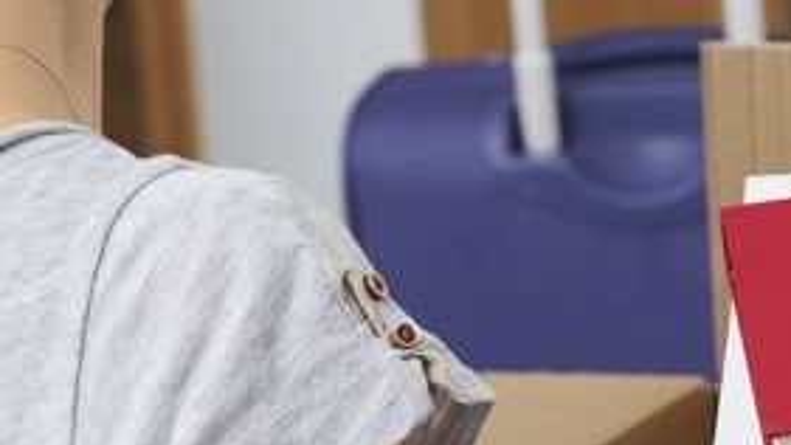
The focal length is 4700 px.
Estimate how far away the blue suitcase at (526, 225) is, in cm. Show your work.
Edges: (342, 195), (705, 197)
Real size ≈ 23.1 cm
Size in pixels = √((705 − 342)² + (197 − 195)²) = 363 px
Distance from the camera = focal length × real size / size in pixels = 4700 × 23.1 / 363 = 299.1 cm
